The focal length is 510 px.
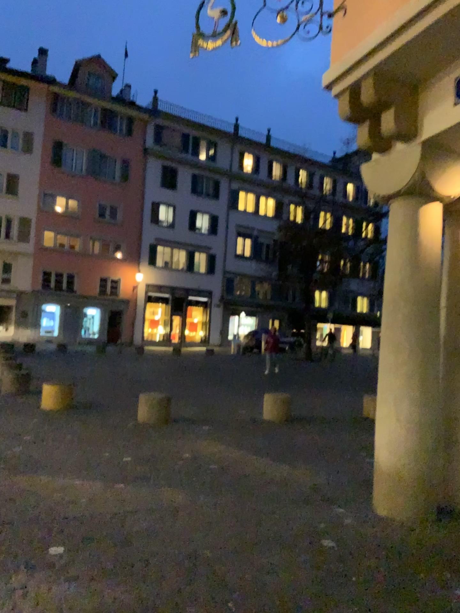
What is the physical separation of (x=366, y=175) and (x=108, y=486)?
3547 millimetres

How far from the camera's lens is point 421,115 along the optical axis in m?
3.96

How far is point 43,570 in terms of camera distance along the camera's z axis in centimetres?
285

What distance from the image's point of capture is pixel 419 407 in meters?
4.23

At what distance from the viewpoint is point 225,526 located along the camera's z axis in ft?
11.8

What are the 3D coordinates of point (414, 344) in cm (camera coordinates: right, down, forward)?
(156, 38, 429)

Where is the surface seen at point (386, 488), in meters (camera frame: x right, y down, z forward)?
(1.27, 1.53, 4.12)

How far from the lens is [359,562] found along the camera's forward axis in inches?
125

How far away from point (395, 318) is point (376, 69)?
1979 mm

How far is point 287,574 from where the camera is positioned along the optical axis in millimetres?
2926

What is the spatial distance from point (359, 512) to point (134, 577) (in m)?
2.13

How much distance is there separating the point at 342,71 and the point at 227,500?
3.66 m

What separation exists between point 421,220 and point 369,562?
271 centimetres

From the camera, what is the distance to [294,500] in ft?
14.3

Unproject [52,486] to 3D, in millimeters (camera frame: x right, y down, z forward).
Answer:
(-1500, 1585, 4332)

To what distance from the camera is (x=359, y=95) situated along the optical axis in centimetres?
423

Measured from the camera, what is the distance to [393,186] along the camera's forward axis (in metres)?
4.36
